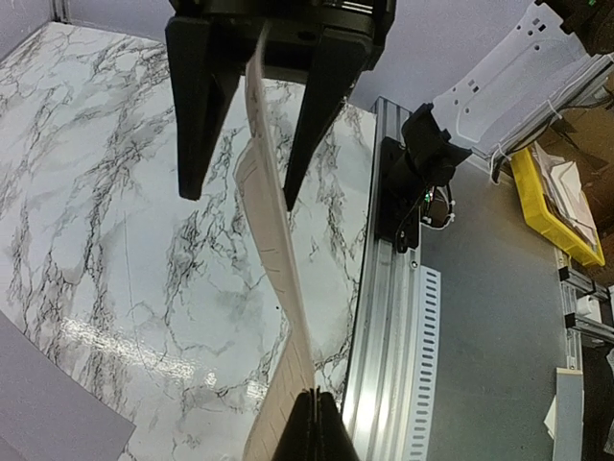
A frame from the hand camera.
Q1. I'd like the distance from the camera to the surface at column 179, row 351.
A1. 0.292 m

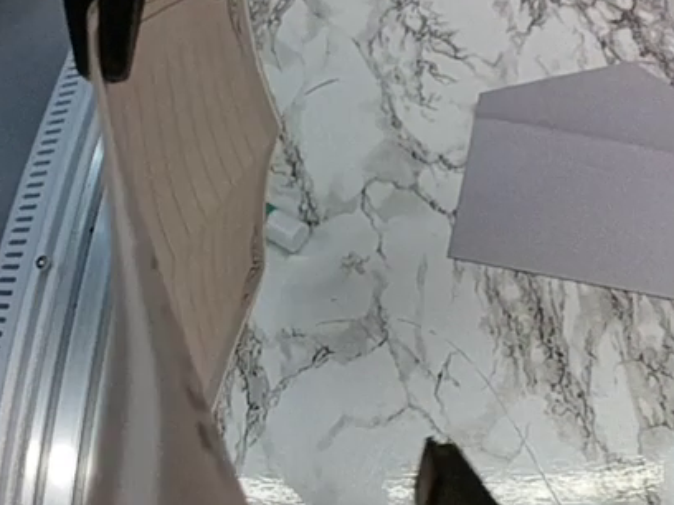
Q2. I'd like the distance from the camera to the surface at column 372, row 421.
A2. 0.307 m

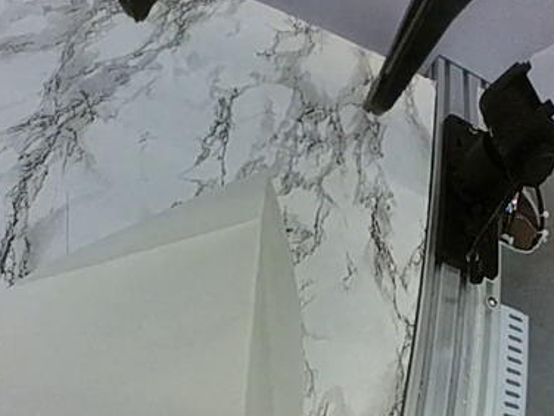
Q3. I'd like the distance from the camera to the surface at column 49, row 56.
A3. 0.418 m

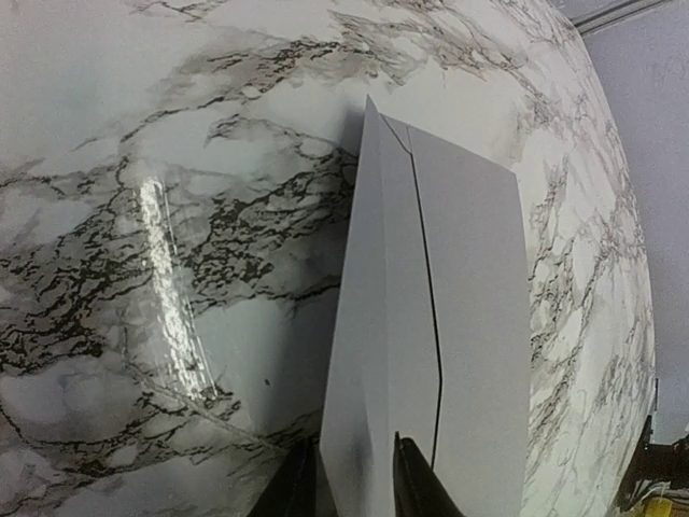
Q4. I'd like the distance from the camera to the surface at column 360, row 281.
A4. 0.123 m

